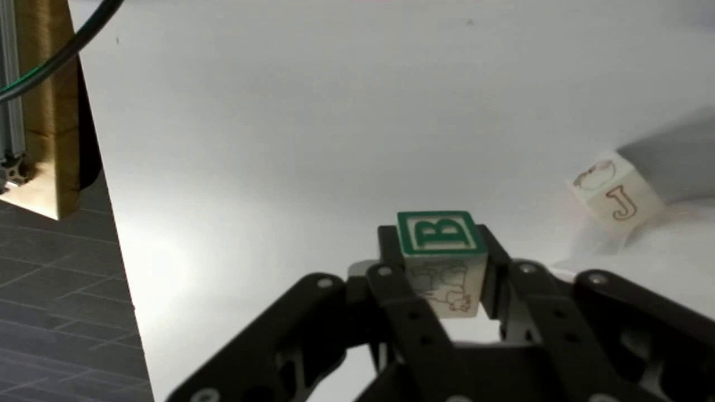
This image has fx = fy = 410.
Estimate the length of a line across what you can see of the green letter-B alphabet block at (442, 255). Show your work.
Physical span ≈ 4.2 cm
Endpoints: (442, 211), (444, 318)
Span in the image = √((444 - 442)² + (318 - 211)²) = 107 px
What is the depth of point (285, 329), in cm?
9.9
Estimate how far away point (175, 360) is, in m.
0.395
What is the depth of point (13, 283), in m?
1.924
